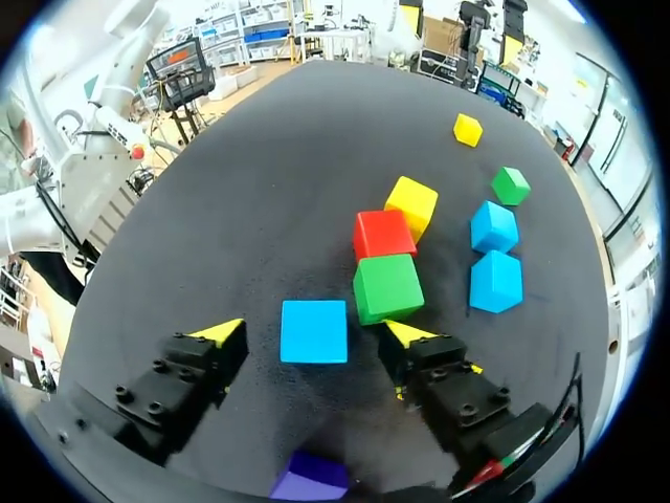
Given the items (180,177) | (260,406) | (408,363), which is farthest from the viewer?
(180,177)

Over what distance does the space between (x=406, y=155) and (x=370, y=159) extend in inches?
1.71

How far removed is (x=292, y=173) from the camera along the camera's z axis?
0.631 feet

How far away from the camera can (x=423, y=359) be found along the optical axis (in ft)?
0.20

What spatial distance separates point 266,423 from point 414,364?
94 mm

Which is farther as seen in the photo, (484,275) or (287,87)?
(287,87)

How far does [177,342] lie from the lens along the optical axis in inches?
2.55

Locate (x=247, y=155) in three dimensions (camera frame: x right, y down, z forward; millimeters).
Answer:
(-77, -93, 211)

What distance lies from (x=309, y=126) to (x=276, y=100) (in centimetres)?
11.2

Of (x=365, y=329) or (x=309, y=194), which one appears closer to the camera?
(x=365, y=329)

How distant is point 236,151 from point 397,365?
24.1cm

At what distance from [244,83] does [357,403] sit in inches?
130.39

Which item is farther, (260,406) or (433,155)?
(433,155)

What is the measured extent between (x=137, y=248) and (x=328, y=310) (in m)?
0.19

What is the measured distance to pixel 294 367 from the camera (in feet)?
0.37

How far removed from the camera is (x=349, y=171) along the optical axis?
192mm

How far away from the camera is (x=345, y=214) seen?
0.17m

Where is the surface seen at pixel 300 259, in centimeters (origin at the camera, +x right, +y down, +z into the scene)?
(-1.3, 1.0, 14.8)

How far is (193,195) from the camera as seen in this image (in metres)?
0.18

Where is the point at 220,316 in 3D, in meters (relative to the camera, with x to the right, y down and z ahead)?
(-0.065, 0.048, 0.128)

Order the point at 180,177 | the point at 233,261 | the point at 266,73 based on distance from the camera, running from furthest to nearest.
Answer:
the point at 266,73, the point at 180,177, the point at 233,261

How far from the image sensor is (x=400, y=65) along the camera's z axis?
2497 mm

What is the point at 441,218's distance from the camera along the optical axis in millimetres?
164
